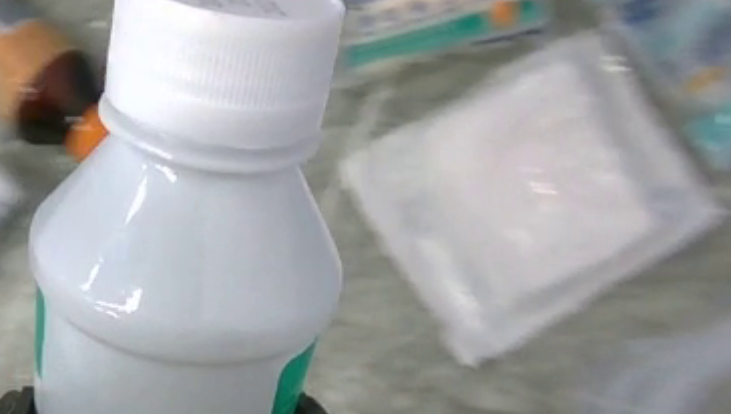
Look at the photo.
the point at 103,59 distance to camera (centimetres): 37.7
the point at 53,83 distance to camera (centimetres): 33.2
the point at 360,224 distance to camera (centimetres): 36.4
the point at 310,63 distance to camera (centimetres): 10.4
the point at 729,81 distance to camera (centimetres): 35.4
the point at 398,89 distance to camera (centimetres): 37.2
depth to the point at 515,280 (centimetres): 34.9
